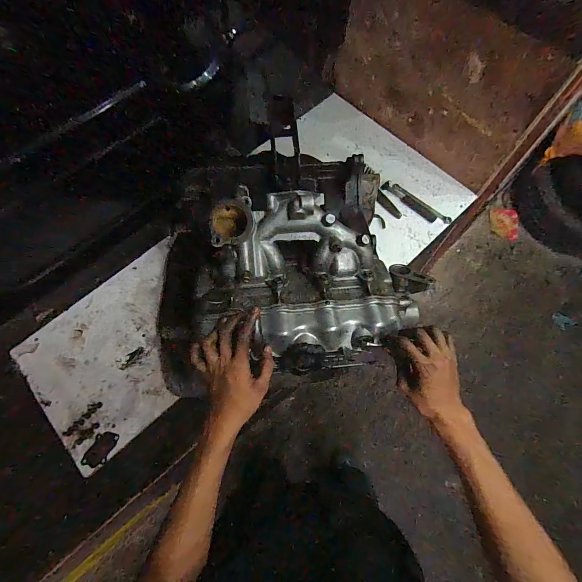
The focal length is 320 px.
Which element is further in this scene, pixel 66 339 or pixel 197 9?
pixel 66 339

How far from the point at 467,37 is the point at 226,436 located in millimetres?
893

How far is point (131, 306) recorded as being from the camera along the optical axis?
30.44 inches

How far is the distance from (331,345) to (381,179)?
59.9 cm

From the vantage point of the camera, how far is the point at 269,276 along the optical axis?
1.620 feet

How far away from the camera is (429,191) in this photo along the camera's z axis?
879 millimetres

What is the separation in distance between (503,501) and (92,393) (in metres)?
0.761

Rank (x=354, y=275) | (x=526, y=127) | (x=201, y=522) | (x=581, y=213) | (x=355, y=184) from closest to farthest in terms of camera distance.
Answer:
(x=201, y=522) < (x=354, y=275) < (x=355, y=184) < (x=526, y=127) < (x=581, y=213)

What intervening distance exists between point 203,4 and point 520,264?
1560 mm

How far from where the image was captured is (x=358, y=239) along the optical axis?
48.4cm

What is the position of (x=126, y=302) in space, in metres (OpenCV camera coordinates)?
(-0.400, 0.027, 0.774)

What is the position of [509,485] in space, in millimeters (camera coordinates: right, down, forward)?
(261, 232, 381)

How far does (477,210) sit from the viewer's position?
1.504m

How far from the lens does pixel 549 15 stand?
53.8 centimetres

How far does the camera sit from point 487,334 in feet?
4.397

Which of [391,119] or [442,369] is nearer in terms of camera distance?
[442,369]

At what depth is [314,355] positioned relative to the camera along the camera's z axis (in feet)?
1.547

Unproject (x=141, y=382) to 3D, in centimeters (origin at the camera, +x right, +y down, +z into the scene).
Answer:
(-33.3, 20.5, 71.3)

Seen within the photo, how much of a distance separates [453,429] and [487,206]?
148.4 centimetres

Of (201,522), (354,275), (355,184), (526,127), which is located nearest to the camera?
(201,522)

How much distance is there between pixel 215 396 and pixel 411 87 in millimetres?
882

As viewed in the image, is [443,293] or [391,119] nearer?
[391,119]

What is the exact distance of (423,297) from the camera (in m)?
1.460
